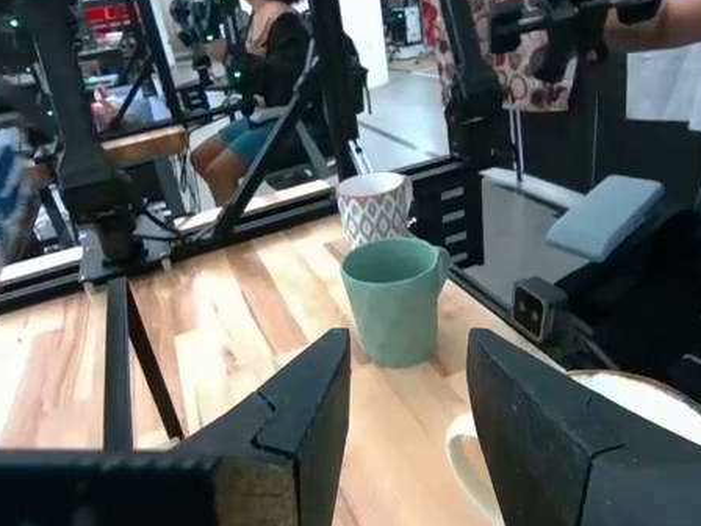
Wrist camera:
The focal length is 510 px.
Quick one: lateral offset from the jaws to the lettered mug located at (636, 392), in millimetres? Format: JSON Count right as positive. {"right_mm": 126}
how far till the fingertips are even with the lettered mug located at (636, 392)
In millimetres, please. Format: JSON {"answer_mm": 124}
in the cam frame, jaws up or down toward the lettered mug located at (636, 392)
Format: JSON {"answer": "down"}
